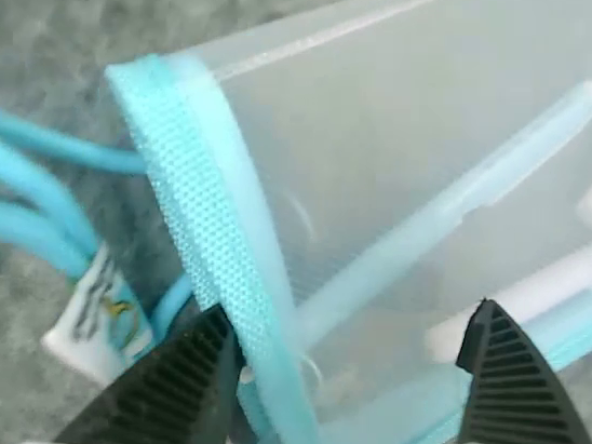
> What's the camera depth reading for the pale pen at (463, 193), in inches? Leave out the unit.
6.0
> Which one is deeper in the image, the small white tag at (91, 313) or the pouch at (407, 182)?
pouch
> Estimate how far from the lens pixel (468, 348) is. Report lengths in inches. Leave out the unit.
4.5
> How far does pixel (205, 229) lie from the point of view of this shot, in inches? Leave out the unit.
4.1
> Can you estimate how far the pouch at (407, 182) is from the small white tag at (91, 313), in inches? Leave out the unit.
3.7
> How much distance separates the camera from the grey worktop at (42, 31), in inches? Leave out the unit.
4.2
